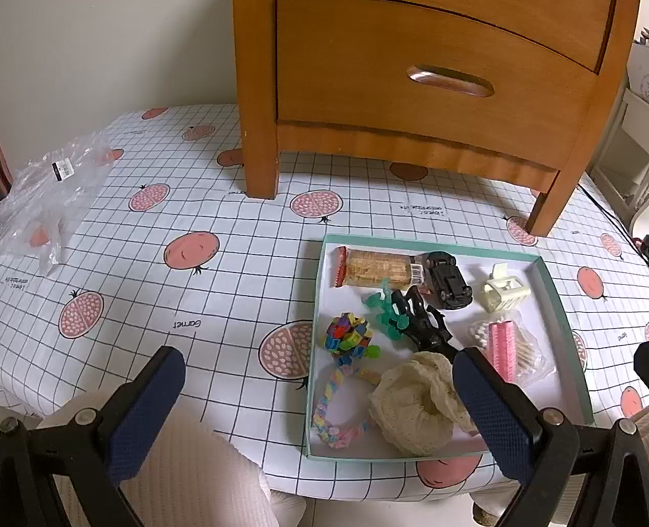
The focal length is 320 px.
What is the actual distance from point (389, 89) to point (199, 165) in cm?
36.7

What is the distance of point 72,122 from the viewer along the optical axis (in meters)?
0.717

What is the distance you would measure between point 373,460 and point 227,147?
1.864ft

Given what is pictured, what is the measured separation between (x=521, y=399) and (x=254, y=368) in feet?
0.869

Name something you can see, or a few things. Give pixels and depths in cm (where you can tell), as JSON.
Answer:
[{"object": "crumpled clear plastic bag", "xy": [41, 199]}, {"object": "teal-rimmed tray", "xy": [319, 350], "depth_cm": 30.0}, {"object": "cream scrunchie", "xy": [417, 404], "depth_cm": 22.9}, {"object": "black toy car", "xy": [448, 281], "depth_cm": 33.6}, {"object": "colourful cube", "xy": [347, 332], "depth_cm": 28.6}, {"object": "cracker pack", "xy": [378, 268], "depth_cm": 35.0}]

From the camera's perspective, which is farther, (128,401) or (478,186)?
(478,186)

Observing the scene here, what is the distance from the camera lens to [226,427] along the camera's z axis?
25.4cm

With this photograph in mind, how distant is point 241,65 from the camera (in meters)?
0.304

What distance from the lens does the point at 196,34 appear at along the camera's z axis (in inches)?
22.84

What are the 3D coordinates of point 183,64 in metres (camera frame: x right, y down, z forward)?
(-0.362, -0.514, 0.639)

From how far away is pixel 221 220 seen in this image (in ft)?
1.426

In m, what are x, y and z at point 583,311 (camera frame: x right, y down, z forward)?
(0.391, 0.075, 0.352)

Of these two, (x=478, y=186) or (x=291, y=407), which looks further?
(x=478, y=186)

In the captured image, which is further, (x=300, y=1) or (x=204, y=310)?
(x=204, y=310)

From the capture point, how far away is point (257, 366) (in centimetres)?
30.0

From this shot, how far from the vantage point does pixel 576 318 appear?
34.5 cm

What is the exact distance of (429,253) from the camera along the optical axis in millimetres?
370

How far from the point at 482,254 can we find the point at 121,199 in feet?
1.902
